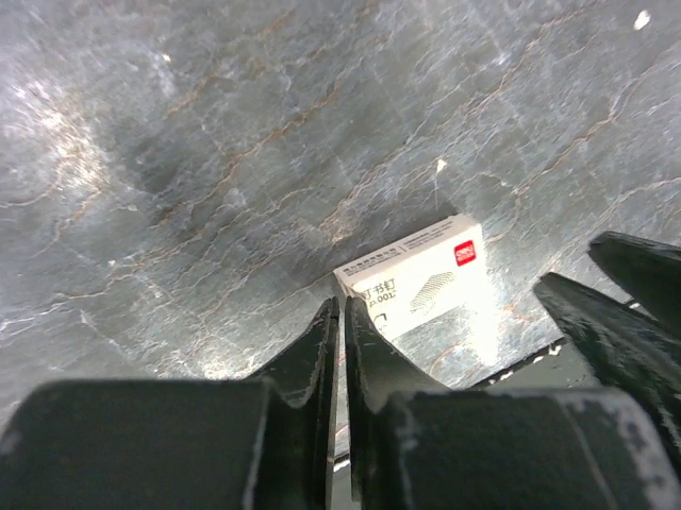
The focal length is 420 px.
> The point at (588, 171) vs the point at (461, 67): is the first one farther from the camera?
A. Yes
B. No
A.
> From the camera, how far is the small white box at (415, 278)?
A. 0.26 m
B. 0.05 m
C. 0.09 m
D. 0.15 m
D.
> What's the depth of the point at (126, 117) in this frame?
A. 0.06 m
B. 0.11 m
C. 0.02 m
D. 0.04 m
B.
